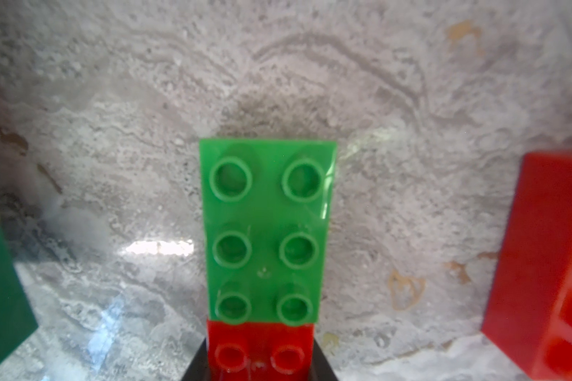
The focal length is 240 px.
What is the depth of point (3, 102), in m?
0.071
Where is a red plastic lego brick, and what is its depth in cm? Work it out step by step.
Position in the image: (542, 319)
Edge pixels: (541, 152), (541, 380)
Apparent span = 380 - 152 = 228 px
Physical span ≈ 6.5 cm
Distance from the camera = focal length * physical span / apparent span = 240 * 6.5 / 228 = 6.8 cm
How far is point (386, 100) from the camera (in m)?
0.069
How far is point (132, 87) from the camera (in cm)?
7.0
